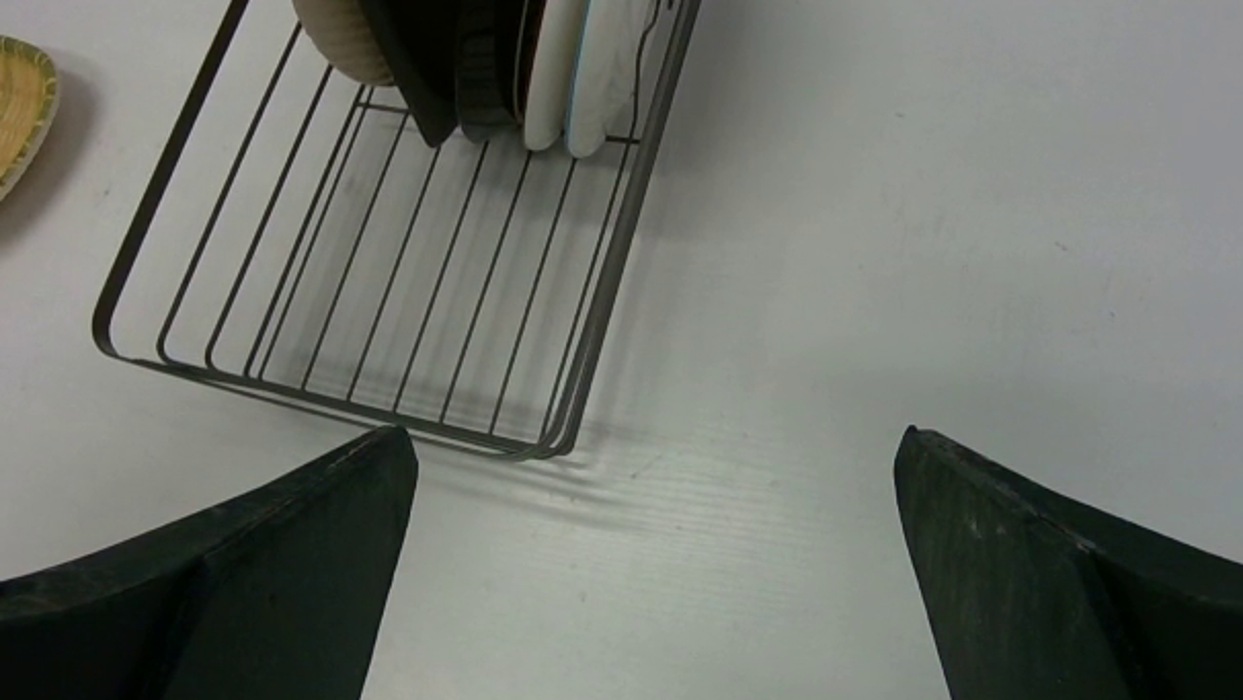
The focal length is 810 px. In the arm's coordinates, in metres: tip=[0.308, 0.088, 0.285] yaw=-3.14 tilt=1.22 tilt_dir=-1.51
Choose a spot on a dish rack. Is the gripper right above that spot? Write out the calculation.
Dish rack: at (316, 261)
Where the gripper would land: (744, 562)
Error right in the image ≈ -0.265 m
Error up in the image ≈ 0.188 m
Image right, in the arm's axes = (cos(yaw), sin(yaw)) = (cos(-3.14), sin(-3.14)) = (-1.000, -0.002)
Image up, in the arm's axes = (-sin(yaw), cos(yaw)) = (0.002, -1.000)
Move = error right × image right + error up × image up = -0.265 × (-1.000, -0.002) + 0.188 × (0.002, -1.000) = (0.265, -0.187) m
Goal = tip + move = (0.308, 0.088) + (0.265, -0.187) = (0.573, -0.099) m
Length of the move = √(0.265² + (-0.187)²) = 0.324 m
Lined up (within 0.02 m)? 0.324 ≥ 0.02, so no
